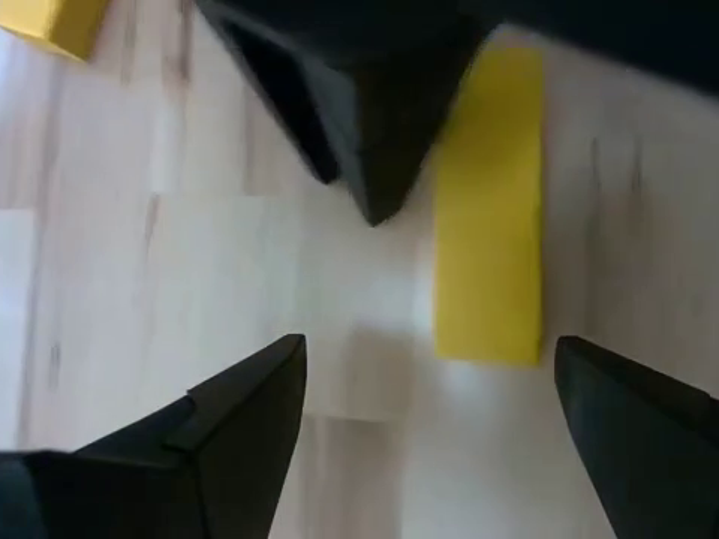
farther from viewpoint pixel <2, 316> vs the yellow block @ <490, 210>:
pixel <2, 316>
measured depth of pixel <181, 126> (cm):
15.5
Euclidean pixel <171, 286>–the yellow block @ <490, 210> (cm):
9.8
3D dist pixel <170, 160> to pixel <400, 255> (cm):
8.0
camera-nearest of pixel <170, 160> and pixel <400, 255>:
pixel <400, 255>
